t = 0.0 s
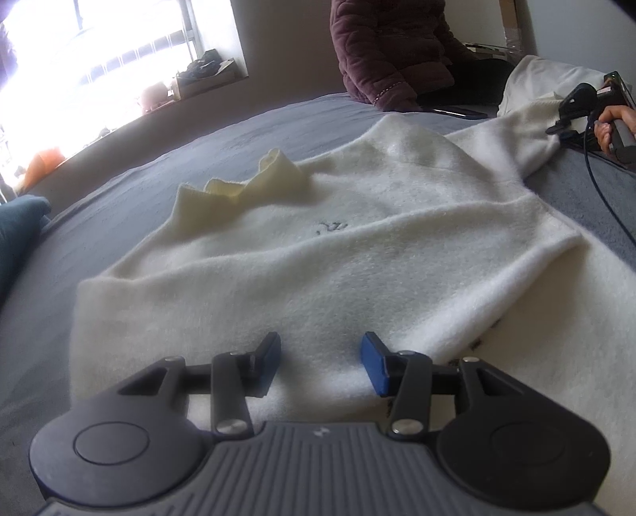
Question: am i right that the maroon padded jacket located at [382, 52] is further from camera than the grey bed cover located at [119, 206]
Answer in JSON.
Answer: {"estimate": true}

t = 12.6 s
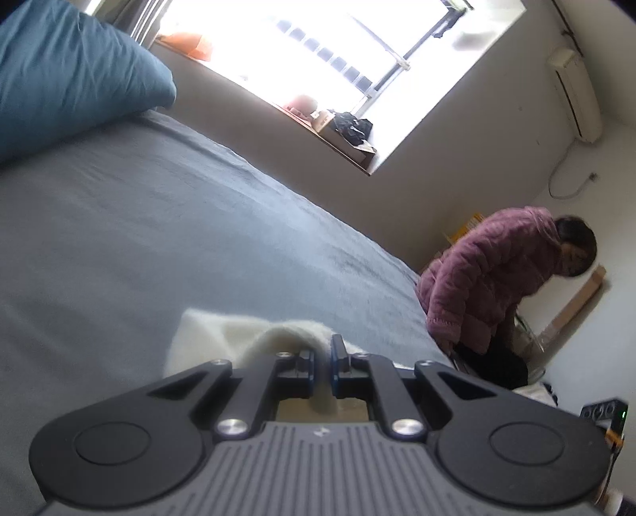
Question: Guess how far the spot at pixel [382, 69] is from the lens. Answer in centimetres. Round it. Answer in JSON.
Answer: {"estimate_cm": 181}

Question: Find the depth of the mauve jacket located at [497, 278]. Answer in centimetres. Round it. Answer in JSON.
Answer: {"estimate_cm": 84}

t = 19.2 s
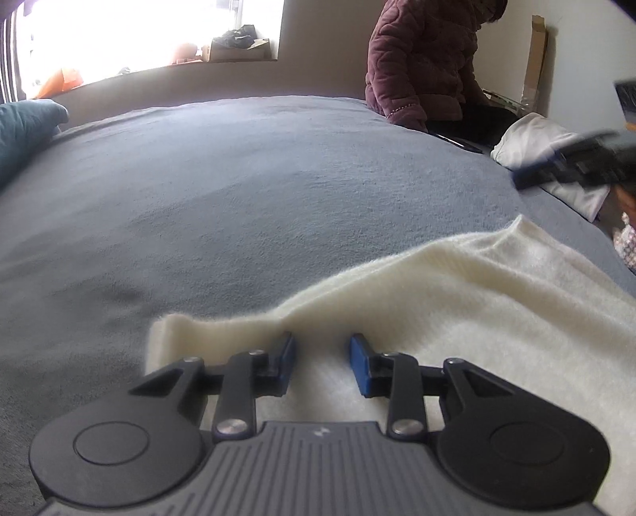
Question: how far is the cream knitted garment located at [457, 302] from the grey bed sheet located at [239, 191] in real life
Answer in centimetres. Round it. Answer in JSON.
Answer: {"estimate_cm": 25}

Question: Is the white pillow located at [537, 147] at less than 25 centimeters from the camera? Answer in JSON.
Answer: {"estimate": false}

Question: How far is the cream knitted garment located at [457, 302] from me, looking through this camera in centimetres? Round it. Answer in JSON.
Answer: {"estimate_cm": 18}

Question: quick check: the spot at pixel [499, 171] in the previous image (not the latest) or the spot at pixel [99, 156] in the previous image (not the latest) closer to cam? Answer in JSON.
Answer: {"estimate": "spot at pixel [99, 156] in the previous image (not the latest)"}

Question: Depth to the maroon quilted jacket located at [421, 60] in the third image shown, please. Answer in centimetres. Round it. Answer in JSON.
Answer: {"estimate_cm": 72}

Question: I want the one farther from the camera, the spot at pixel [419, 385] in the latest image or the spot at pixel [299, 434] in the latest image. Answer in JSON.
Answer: {"estimate": "spot at pixel [419, 385] in the latest image"}

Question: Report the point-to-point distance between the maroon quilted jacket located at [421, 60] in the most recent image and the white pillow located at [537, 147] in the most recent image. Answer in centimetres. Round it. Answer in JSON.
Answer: {"estimate_cm": 46}

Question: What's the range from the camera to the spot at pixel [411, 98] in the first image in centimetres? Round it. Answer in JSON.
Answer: {"estimate_cm": 59}

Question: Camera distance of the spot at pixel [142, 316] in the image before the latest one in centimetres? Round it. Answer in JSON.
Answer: {"estimate_cm": 26}

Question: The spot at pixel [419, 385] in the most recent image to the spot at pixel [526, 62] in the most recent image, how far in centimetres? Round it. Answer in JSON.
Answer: {"estimate_cm": 237}

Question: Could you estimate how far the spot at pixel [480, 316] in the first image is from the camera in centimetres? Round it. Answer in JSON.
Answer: {"estimate_cm": 15}

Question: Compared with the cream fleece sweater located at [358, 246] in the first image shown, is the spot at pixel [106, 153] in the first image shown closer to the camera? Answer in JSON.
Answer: {"estimate": false}

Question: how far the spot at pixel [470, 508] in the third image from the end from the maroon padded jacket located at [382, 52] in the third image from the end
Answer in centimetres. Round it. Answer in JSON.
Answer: {"estimate_cm": 84}

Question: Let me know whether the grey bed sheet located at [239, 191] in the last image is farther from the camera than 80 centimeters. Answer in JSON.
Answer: {"estimate": false}

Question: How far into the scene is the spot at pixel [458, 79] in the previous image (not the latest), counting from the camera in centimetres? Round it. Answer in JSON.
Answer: {"estimate_cm": 137}

